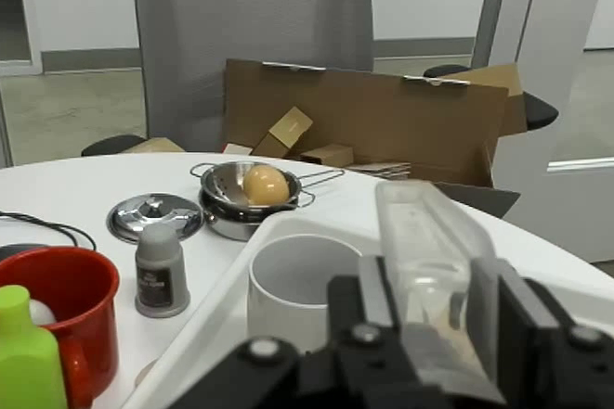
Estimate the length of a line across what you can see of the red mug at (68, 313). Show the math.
Real size ≈ 10.6 cm
Edges: (13, 256), (117, 364)
Apparent size = √((117 − 13)² + (364 − 256)²) = 150 px
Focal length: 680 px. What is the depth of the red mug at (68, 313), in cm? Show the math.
Distance = focal length × real size / apparent size = 680 × 10.6 / 150 = 48.1 cm
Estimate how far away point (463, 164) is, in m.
1.115
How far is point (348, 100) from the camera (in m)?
1.090
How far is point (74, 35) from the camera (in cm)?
285.5
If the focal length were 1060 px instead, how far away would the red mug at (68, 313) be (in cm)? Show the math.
Distance = focal length × real size / apparent size = 1060 × 10.6 / 150 = 74.9 cm
